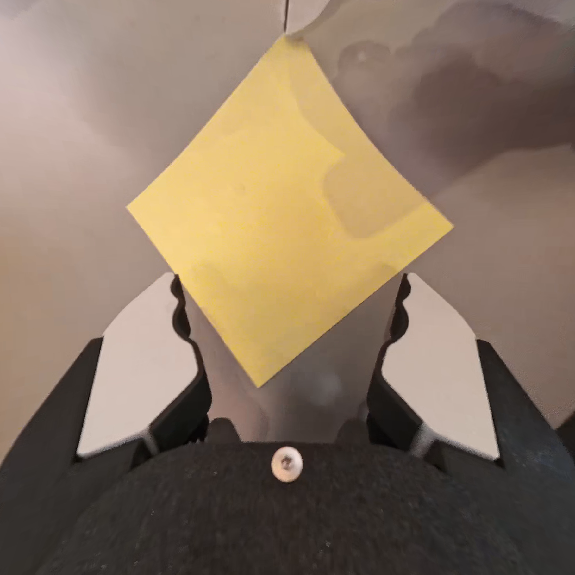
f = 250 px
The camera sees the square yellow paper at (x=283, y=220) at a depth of 17 centimetres.
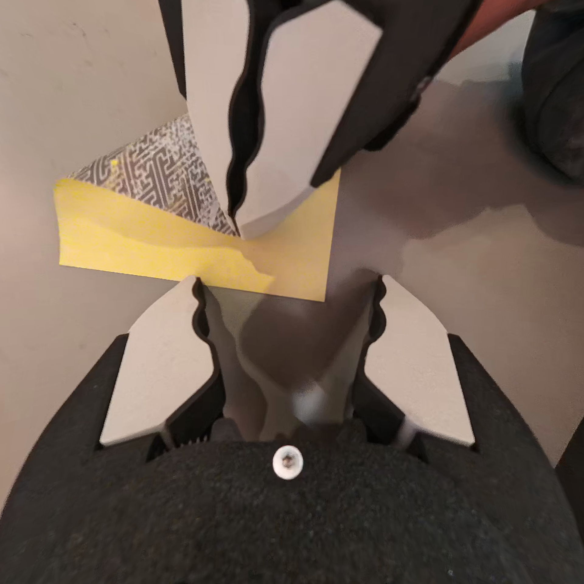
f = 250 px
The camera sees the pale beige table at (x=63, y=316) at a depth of 14 centimetres.
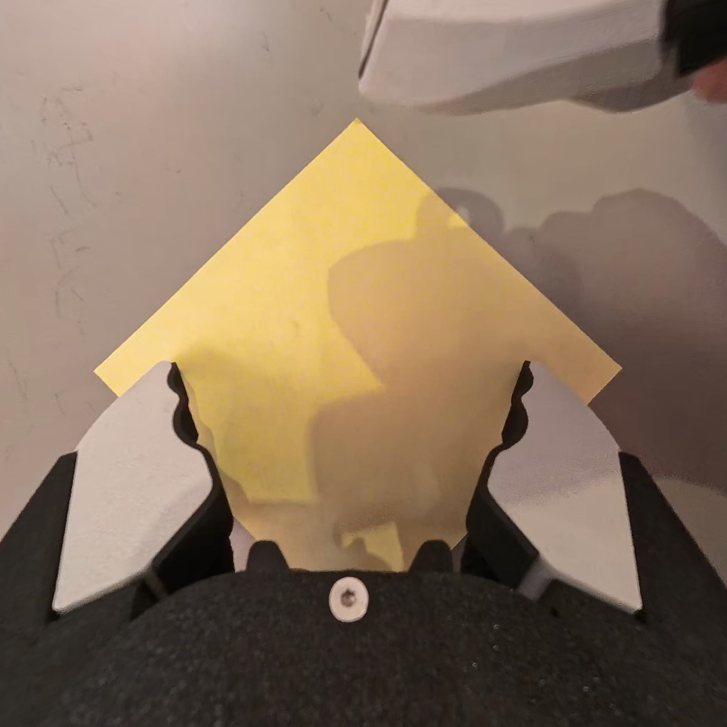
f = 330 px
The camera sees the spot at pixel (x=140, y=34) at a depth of 15 centimetres.
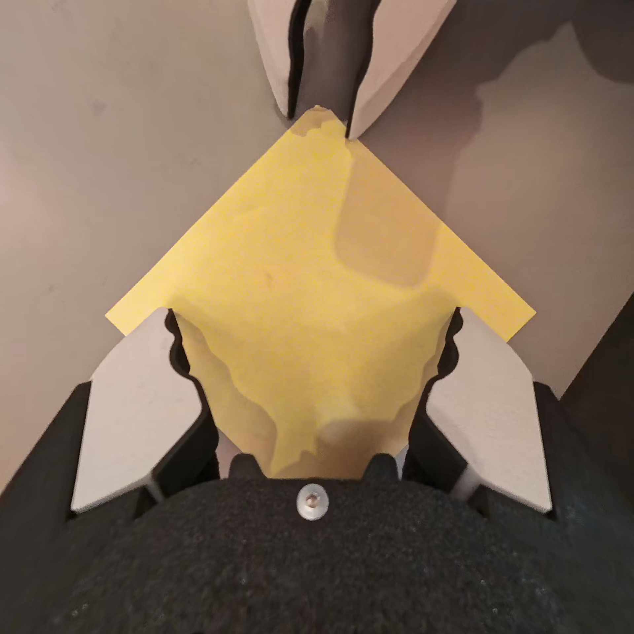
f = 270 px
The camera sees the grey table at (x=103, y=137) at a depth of 14 centimetres.
